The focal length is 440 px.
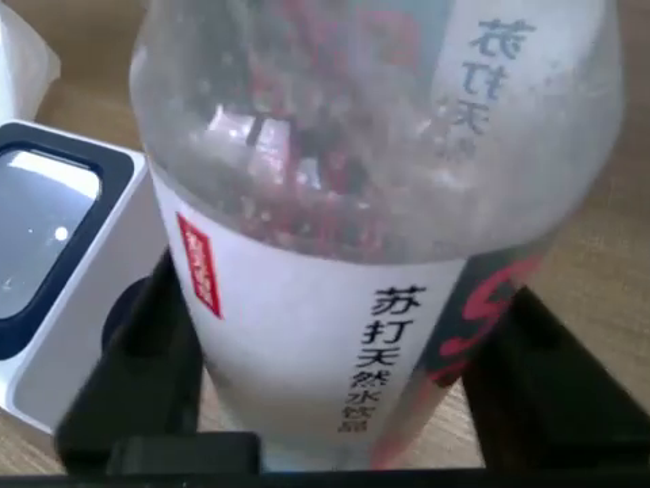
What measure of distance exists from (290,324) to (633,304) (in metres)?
0.202

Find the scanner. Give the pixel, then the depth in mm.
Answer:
(4, 265), 164 mm

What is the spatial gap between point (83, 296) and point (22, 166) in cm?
7.6

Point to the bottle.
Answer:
[377, 204]

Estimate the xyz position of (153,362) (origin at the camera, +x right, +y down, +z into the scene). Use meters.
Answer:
(-0.030, 0.021, 0.075)

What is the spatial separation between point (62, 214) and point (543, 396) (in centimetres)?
17.5

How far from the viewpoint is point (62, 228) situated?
0.550 feet

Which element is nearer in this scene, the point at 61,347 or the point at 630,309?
the point at 61,347

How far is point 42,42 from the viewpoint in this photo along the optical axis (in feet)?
0.946

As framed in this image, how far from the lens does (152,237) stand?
7.13 inches

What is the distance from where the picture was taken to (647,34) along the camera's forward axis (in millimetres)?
316

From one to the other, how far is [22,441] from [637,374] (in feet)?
0.862

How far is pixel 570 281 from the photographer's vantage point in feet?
0.699

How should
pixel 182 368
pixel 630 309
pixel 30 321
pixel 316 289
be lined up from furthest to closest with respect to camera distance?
pixel 630 309 → pixel 30 321 → pixel 182 368 → pixel 316 289

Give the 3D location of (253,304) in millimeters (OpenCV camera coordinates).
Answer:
(-10, 8, 58)

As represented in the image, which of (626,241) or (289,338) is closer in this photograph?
(289,338)

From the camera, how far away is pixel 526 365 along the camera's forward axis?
8.1cm

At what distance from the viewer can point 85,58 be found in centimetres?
35.5

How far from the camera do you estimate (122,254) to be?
16.9cm
